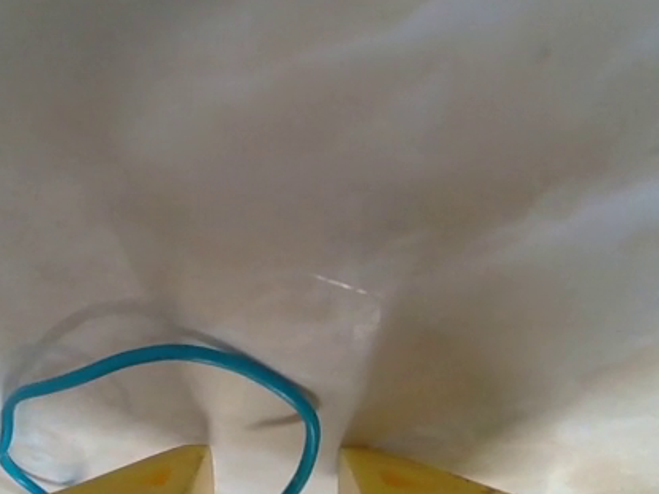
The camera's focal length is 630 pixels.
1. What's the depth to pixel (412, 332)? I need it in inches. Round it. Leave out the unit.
3
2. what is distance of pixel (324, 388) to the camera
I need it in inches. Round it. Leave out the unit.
3
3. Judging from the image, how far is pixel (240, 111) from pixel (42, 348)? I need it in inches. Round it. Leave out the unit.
2
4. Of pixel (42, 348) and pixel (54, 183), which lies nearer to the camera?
pixel (54, 183)
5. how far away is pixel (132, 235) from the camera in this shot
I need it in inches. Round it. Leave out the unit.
2
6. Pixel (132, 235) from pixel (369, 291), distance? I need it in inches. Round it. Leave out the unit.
1
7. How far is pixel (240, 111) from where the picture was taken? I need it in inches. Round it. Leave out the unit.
2
